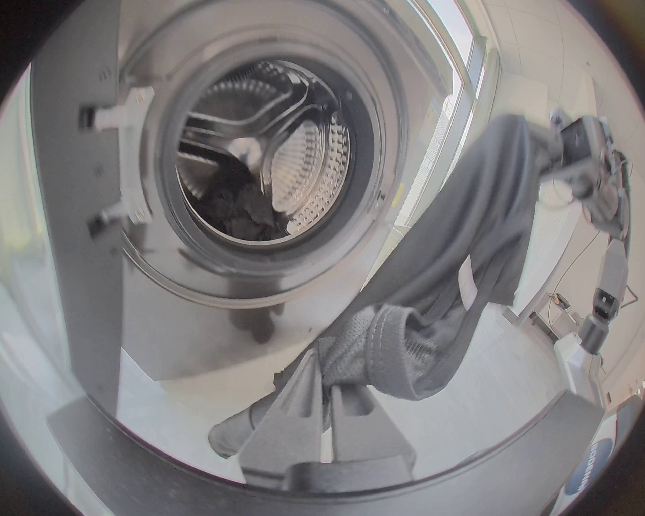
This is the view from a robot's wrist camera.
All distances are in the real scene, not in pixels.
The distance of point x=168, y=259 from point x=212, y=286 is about 75 millimeters.
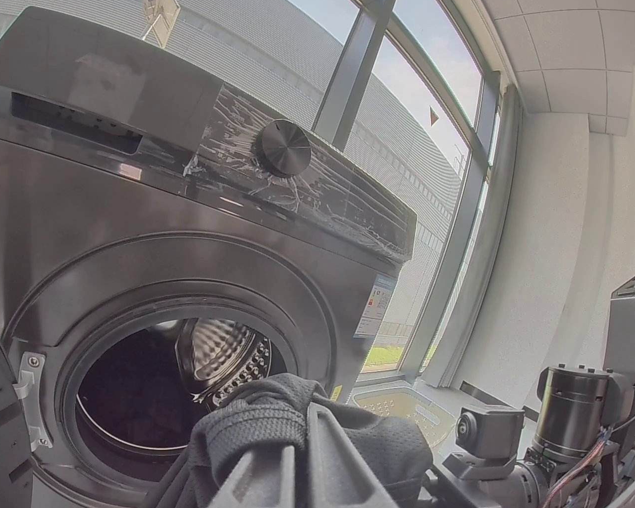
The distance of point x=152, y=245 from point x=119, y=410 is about 330 millimeters.
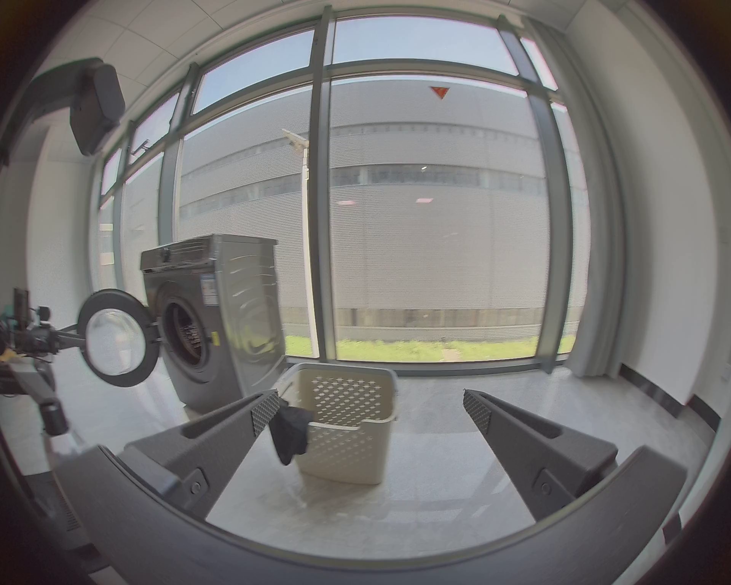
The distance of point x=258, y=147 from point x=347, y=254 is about 1024 millimeters.
